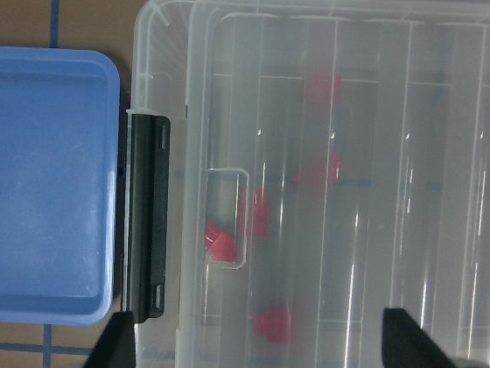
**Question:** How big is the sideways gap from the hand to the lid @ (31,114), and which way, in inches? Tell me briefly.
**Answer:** Maybe 10.1 in left.

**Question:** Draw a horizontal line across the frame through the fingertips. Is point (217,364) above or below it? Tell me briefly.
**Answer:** Point (217,364) appears below the fingertips in the frame.

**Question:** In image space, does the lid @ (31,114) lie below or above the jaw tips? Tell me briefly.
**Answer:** In the camera image, the lid @ (31,114) is above the jaw tips.

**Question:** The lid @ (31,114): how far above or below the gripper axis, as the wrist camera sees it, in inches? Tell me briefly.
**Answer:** Just 3.5 in up.

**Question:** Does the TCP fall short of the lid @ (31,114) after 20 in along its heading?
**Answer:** no

